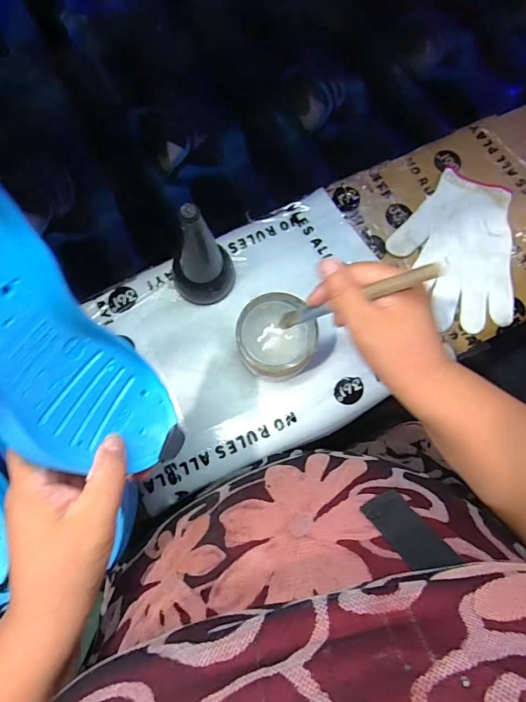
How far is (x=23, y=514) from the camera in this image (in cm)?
24.6

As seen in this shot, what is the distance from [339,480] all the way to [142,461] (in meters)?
0.14

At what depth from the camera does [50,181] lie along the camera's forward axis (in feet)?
1.70

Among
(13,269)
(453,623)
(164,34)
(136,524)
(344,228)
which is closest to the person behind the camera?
(453,623)

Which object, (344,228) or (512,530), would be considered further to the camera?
(344,228)

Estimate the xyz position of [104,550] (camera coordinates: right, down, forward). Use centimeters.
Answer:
(-9.6, 12.1, 25.5)

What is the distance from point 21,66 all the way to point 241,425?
59.3 centimetres

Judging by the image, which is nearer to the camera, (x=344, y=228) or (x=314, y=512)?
(x=314, y=512)

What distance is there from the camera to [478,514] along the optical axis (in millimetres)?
298

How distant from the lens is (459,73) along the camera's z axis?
0.62m

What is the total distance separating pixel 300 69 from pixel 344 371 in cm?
42.3

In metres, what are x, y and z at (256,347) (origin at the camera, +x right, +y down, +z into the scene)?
(-0.007, -0.004, 0.449)

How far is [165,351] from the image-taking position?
1.509 feet

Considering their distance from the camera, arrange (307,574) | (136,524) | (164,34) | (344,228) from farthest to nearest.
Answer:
(164,34) → (344,228) → (136,524) → (307,574)

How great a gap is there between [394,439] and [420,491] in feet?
0.84

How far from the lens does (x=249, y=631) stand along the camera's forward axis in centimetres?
18.1

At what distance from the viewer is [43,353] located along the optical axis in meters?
0.24

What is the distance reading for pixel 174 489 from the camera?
1.416 feet

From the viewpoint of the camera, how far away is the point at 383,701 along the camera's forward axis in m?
0.14

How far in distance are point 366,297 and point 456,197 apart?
0.29 metres

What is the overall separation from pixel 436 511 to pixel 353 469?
0.202 feet

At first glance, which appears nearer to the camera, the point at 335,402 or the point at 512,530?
the point at 512,530

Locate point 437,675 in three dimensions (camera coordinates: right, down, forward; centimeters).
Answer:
(6.2, 11.5, 14.9)
